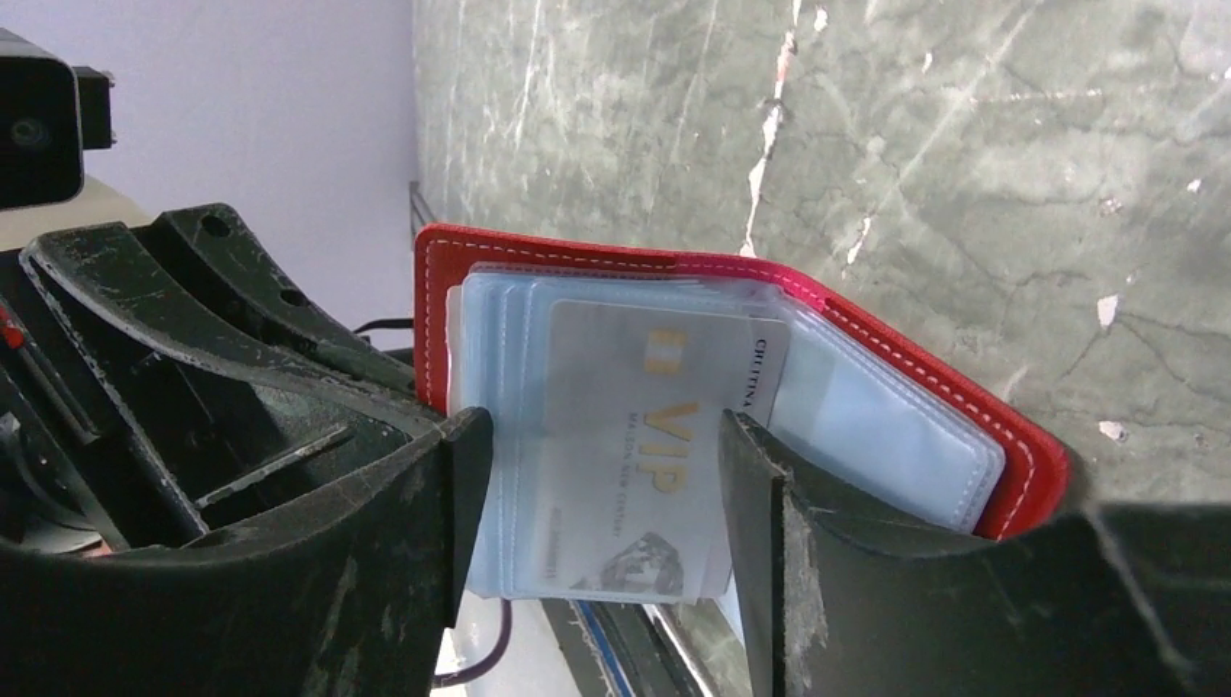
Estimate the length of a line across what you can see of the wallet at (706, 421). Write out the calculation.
Physical size: about 12.7 cm
Endpoints: (435, 409), (1051, 437)
Size in pixels = sqrt((1051 - 435)^2 + (437 - 409)^2) = 617 px
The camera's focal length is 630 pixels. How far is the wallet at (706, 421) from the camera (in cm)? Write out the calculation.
Distance from the camera = focal length * physical size / size in pixels = 630 * 12.7 / 617 = 13.0 cm
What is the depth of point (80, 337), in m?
0.157
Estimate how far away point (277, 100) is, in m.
0.537
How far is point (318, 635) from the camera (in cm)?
6.8
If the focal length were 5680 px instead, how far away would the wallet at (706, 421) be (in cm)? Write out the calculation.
Distance from the camera = focal length * physical size / size in pixels = 5680 * 12.7 / 617 = 116.9 cm
